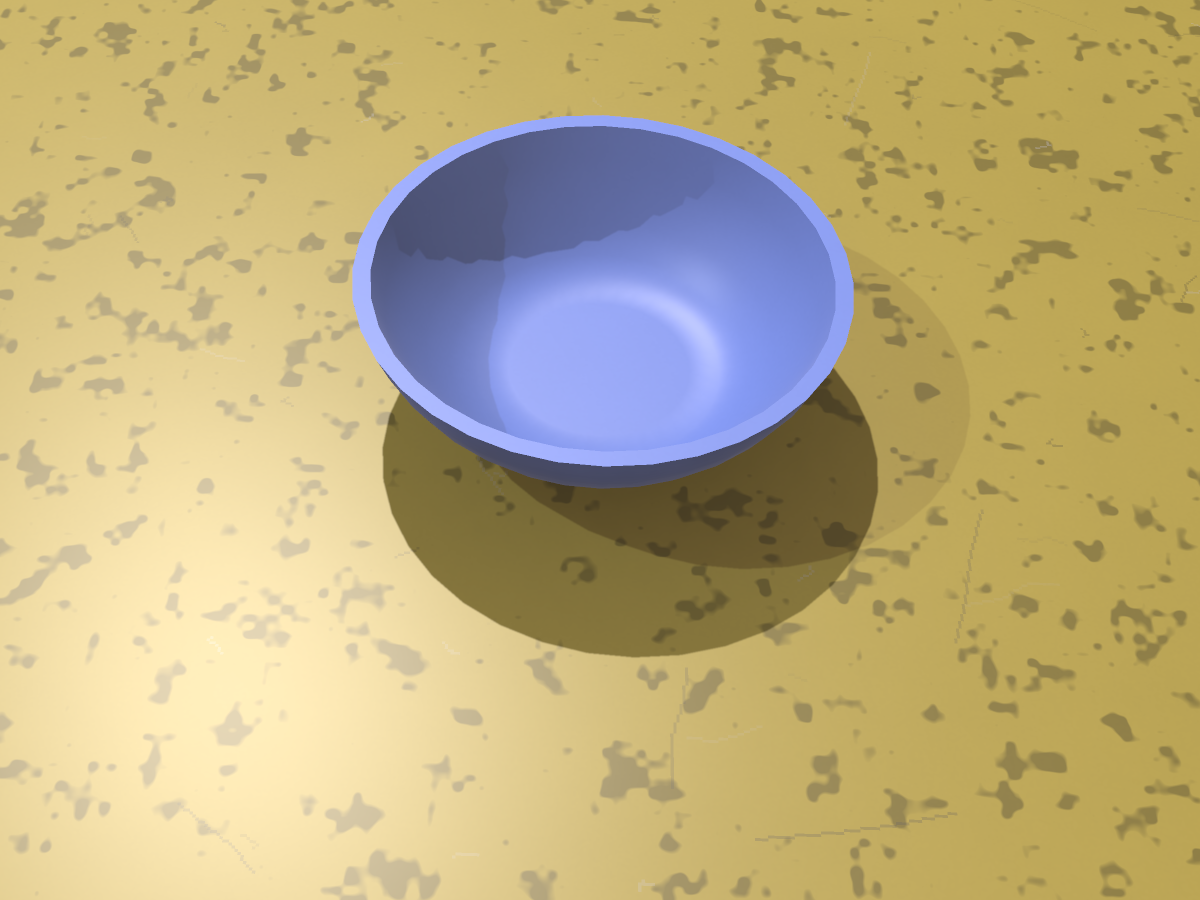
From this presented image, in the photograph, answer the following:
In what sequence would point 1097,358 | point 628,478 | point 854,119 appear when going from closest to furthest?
point 628,478 < point 1097,358 < point 854,119

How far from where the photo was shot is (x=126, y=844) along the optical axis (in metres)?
0.281

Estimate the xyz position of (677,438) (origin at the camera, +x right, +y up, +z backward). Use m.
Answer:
(0.013, 0.002, -0.331)

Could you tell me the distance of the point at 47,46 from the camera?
0.400m

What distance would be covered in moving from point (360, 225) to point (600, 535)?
0.283 ft

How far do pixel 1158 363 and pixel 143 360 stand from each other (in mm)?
181

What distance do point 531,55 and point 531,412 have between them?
0.103m

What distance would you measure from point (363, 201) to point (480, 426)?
8.8 centimetres

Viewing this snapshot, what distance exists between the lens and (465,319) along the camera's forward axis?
1.131ft

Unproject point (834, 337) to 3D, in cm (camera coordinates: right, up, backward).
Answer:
(3.8, 1.8, -31.7)

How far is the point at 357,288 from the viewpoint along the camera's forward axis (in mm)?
320

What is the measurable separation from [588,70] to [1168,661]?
0.564 ft

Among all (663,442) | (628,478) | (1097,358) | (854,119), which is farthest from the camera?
(854,119)

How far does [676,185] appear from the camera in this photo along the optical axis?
13.87 inches

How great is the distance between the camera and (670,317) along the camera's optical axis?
0.350 metres

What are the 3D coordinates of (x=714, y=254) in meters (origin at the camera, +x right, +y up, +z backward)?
(0.021, 0.035, -0.351)

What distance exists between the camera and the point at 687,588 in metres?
0.315

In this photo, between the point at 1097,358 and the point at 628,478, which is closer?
the point at 628,478

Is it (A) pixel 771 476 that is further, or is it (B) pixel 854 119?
(B) pixel 854 119

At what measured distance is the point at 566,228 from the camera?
0.355 m

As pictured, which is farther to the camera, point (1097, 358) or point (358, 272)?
point (1097, 358)

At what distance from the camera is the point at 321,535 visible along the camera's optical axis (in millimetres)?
320

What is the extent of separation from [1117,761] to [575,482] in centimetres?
9.3
